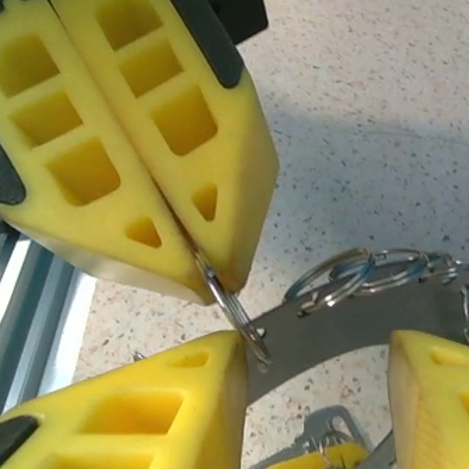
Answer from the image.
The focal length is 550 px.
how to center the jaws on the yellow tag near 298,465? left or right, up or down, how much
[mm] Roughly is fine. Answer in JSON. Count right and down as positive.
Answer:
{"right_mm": -5, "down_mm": 127}
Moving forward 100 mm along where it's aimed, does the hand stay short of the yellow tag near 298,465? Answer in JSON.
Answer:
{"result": false}
